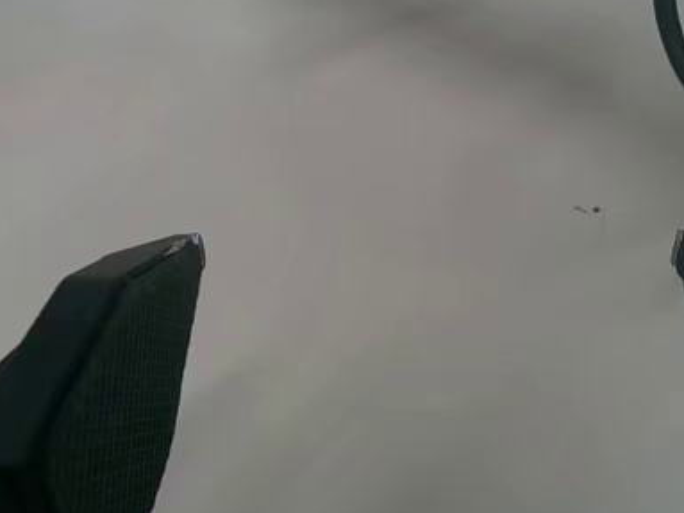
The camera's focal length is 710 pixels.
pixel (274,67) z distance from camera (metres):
0.288
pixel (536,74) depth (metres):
0.311
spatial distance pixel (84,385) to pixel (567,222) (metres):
0.212
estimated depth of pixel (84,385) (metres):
0.067
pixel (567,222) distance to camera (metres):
0.250
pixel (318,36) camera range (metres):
0.308
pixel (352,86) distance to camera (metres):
0.286
